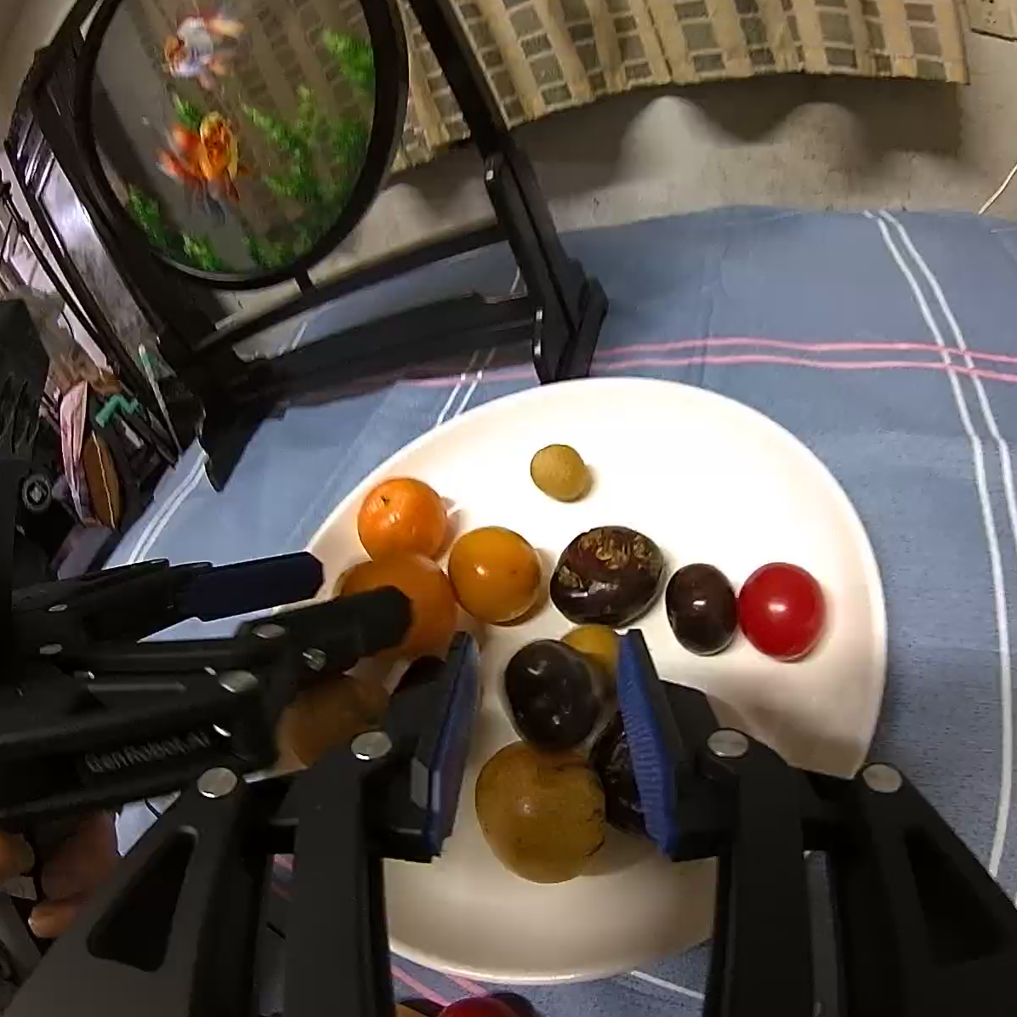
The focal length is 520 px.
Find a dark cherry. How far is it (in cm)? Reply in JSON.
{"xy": [701, 601], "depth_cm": 16.6}
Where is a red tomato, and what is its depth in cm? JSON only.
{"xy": [781, 605], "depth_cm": 15.0}
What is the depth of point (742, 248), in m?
0.322
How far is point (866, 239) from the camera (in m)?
0.278
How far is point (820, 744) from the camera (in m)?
0.129
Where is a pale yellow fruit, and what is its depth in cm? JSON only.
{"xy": [559, 470], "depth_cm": 23.5}
